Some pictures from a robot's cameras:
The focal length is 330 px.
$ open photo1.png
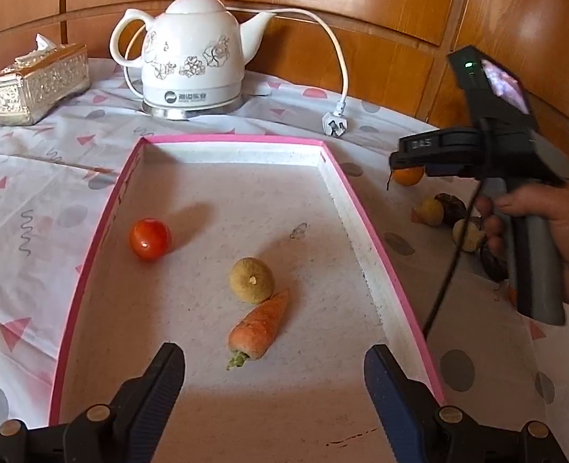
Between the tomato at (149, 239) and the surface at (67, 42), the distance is 27.0 in.
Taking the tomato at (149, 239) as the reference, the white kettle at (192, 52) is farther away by 6.1 in.
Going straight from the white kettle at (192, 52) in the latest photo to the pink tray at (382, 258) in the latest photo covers 13.1 in.
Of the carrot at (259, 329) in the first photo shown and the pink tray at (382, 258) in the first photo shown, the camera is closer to the carrot.
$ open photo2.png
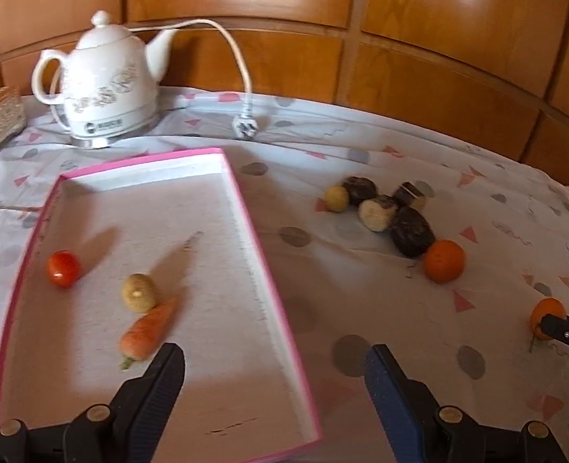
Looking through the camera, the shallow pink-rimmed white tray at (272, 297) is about 7.8 in away.
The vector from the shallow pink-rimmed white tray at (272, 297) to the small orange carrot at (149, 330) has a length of 3.1 in.
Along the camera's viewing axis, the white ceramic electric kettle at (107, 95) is 14.2 in out.
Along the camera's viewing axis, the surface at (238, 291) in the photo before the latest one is 7.3 in out.
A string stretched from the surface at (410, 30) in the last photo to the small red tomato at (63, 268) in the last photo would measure 21.4 in.
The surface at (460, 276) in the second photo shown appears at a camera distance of 11.2 in.
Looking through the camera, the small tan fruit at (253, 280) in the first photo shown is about 7.2 in away.
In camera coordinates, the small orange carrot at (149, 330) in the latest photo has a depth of 7.1 in.
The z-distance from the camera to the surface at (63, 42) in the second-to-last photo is 20.6 in.
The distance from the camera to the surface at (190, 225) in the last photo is 11.0 in.
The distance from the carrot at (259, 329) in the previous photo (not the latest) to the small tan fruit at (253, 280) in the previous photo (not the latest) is 1.2 in.
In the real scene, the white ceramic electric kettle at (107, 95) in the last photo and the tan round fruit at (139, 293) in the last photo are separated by 12.4 in, point to point.
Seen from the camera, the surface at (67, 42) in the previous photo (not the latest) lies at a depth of 20.7 in.
